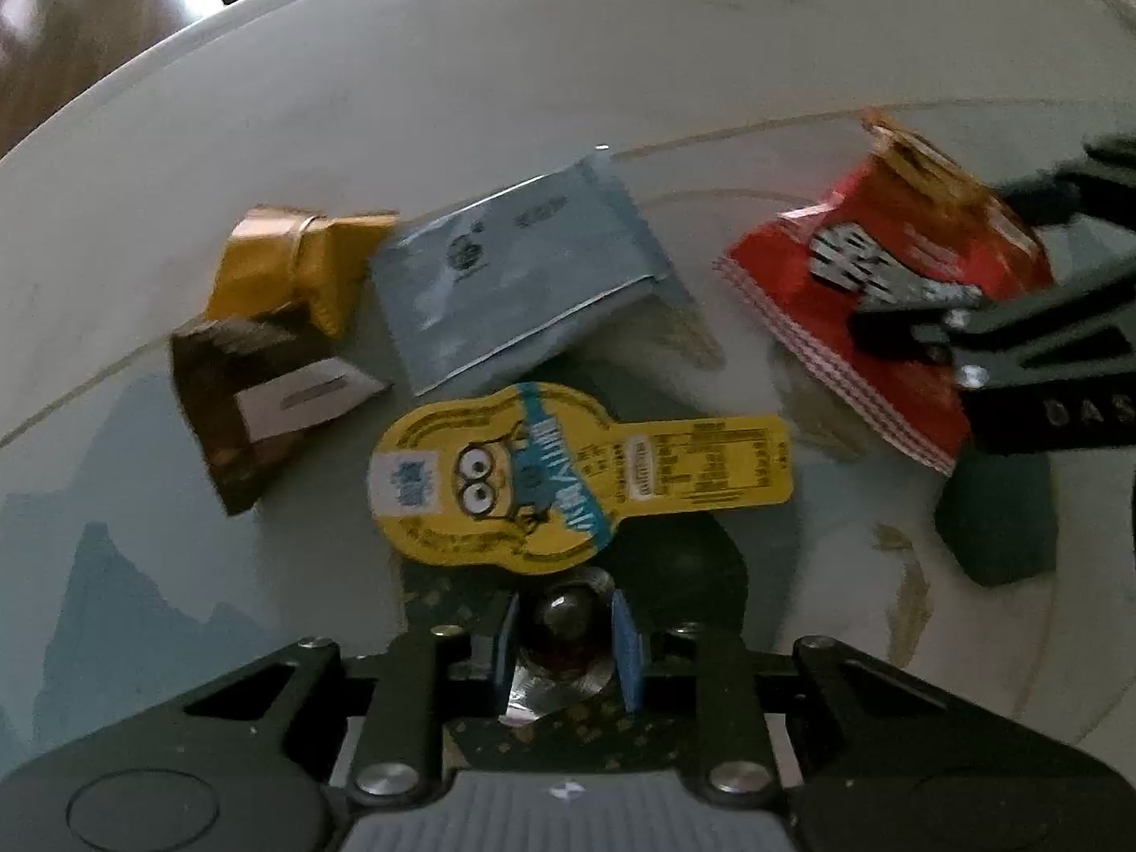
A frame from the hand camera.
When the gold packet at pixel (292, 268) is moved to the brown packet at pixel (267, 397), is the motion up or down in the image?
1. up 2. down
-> 2. down
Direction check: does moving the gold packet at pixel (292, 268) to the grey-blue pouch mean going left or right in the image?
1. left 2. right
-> 2. right
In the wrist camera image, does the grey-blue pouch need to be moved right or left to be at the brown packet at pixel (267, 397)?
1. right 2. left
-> 2. left
